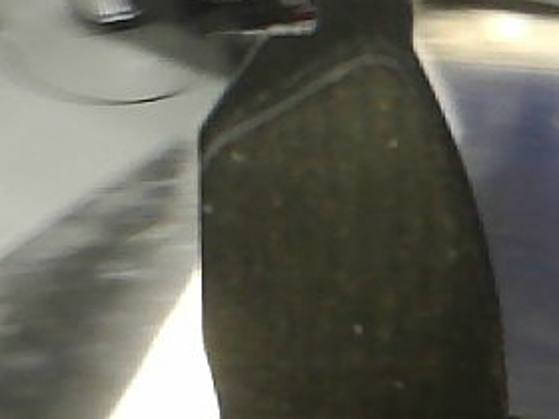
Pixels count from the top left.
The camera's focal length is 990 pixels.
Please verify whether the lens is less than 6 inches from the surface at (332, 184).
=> Yes
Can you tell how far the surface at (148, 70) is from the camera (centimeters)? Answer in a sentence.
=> The z-distance from the camera to the surface at (148, 70) is 258 centimeters.
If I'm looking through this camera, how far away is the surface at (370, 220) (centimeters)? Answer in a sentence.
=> The camera sees the surface at (370, 220) at a depth of 11 centimeters.
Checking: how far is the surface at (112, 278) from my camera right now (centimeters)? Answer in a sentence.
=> The camera sees the surface at (112, 278) at a depth of 54 centimeters.
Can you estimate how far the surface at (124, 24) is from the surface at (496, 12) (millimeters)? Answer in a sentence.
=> The 3D distance between the surface at (496, 12) and the surface at (124, 24) comes to 2233 millimeters.
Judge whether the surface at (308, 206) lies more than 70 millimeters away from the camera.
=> Yes
